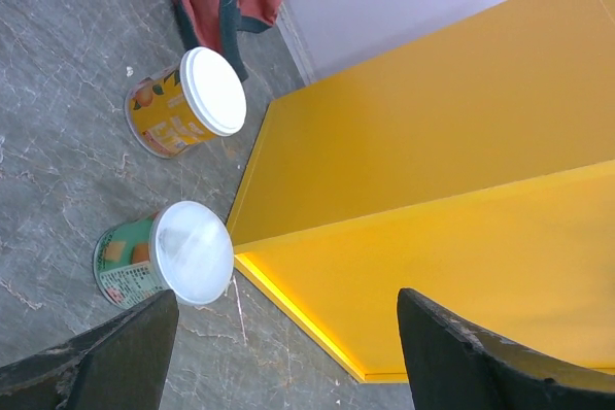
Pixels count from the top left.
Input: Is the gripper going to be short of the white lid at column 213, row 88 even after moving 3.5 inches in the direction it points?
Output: yes
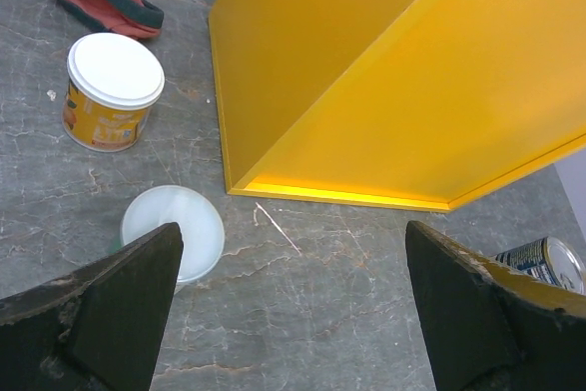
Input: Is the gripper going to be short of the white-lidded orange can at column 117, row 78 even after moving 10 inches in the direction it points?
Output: no
